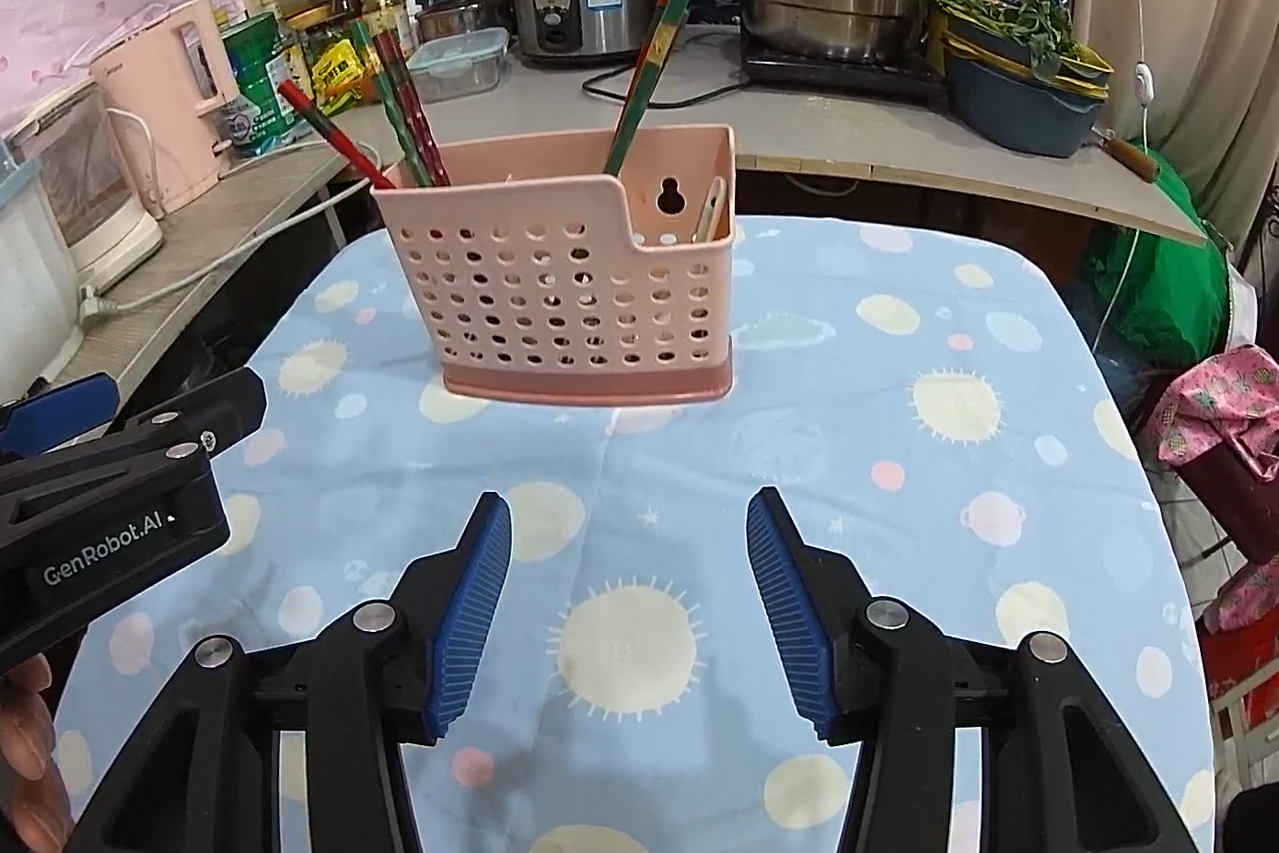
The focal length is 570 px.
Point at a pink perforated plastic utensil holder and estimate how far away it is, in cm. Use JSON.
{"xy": [556, 280], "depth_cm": 28.5}
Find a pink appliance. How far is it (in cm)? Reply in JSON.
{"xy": [182, 75], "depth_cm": 46.6}
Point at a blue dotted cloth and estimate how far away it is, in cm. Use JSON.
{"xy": [633, 778], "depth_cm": 18.8}
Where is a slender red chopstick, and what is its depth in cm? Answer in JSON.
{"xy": [290, 88], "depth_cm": 21.7}
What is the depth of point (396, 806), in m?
0.044
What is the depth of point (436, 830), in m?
0.170
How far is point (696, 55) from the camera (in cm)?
80.3
